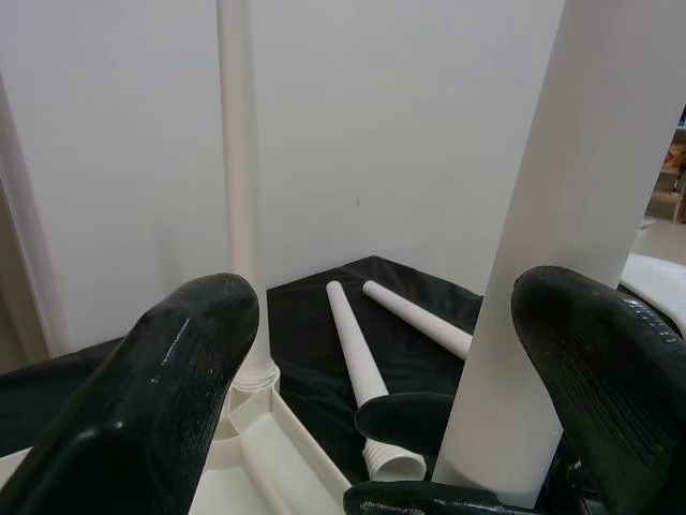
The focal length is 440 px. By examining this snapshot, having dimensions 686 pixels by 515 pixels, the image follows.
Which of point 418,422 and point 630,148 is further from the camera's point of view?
point 418,422

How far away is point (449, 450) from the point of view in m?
0.156

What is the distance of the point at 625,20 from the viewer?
0.096 metres

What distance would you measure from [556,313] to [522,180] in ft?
0.153

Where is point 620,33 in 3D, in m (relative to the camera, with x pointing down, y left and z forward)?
(-0.051, -0.062, 0.097)

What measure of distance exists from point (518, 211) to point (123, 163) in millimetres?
548

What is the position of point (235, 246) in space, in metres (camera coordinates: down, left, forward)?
(-0.009, 0.097, 0.376)

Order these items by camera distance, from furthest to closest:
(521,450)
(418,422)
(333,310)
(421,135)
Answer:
(421,135), (333,310), (418,422), (521,450)

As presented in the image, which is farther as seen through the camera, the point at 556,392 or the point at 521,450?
the point at 521,450

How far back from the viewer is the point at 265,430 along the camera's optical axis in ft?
1.303

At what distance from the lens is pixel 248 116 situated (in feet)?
1.168

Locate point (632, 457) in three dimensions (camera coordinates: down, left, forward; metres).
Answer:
(0.029, -0.042, 0.062)

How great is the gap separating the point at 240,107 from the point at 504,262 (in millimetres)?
293

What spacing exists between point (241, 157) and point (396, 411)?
0.256 meters

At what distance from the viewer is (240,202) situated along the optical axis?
1.195ft

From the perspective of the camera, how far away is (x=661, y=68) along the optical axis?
0.097m

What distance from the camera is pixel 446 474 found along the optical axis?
0.158 meters

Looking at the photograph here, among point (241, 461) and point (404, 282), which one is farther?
point (404, 282)

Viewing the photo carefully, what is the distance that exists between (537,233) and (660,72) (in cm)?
4.4

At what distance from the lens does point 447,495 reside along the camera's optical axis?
0.143 meters

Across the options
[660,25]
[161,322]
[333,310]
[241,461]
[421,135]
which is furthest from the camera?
[421,135]

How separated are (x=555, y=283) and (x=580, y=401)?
0.076 ft

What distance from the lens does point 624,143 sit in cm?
10.1
